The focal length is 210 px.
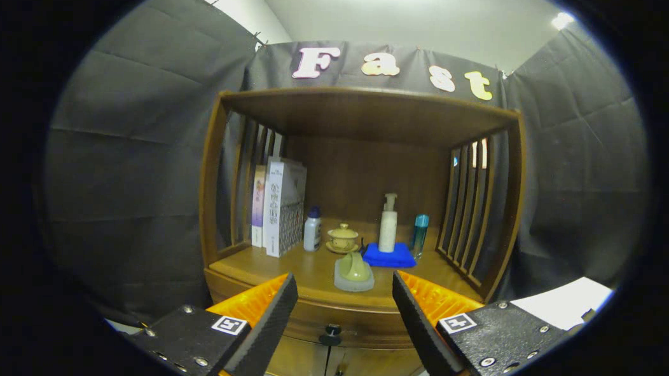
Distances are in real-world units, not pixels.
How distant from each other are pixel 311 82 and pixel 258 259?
1.176 metres

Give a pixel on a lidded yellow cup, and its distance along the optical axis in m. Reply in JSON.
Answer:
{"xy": [343, 237], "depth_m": 0.502}

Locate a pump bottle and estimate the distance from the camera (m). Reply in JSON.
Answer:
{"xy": [388, 224], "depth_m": 0.522}

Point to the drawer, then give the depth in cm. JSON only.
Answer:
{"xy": [363, 324], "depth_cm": 26.8}

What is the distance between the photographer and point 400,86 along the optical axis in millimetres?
1051

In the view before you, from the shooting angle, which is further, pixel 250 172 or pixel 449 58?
pixel 449 58

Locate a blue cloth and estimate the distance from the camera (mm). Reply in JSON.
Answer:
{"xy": [388, 256], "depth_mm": 469}

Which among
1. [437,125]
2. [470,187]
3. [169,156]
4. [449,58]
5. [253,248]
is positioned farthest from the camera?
[449,58]

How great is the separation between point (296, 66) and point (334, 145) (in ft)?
3.248

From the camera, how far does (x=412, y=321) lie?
0.086 m

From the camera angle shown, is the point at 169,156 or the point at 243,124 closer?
the point at 243,124

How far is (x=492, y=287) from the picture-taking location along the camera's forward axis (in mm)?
234

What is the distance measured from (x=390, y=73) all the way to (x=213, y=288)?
140.5 centimetres

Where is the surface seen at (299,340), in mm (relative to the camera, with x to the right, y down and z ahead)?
(-70, 331, 285)

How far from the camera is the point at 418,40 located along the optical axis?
4.988 feet

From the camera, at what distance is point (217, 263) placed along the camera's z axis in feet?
1.185

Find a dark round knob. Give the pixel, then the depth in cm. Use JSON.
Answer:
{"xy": [332, 331], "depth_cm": 26.9}

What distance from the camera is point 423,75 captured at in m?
1.032

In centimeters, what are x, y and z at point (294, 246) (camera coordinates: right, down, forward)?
(-11.0, 18.3, 54.6)

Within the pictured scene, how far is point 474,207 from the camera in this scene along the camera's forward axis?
14.83 inches

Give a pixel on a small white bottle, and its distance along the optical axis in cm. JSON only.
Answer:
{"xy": [312, 229], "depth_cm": 50.8}

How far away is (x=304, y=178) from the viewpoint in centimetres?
58.3

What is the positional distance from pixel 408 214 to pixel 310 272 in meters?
0.353
